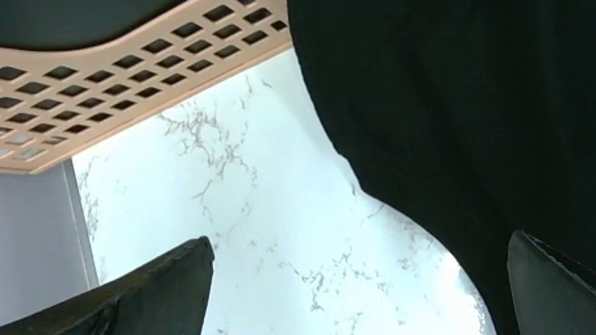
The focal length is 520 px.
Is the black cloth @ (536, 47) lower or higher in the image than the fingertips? higher
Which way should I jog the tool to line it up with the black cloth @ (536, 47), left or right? right
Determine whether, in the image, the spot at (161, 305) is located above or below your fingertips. below
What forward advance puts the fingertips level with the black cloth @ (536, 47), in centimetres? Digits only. 14.9
